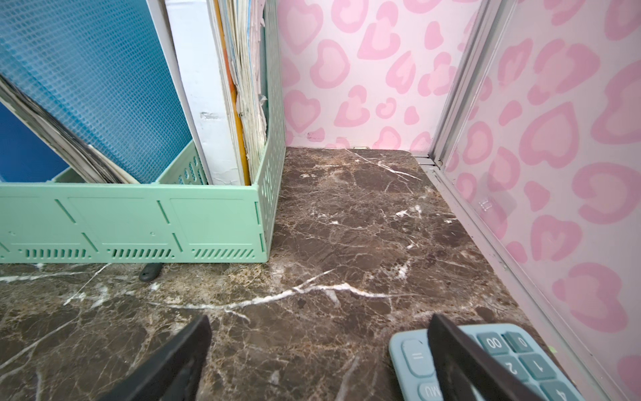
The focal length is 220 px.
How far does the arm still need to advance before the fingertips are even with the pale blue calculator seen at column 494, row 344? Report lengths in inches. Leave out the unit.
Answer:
1.9
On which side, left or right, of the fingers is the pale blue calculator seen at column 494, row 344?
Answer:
right
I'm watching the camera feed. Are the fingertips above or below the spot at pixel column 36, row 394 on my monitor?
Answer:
above
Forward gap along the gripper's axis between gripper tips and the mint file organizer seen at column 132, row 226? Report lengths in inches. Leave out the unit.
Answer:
4.4
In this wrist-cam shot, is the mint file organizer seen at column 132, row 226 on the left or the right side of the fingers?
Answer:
left
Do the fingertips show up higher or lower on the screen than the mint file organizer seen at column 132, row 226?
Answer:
lower
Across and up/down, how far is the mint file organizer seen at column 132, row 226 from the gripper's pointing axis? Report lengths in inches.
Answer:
left by 6.8, down by 0.9
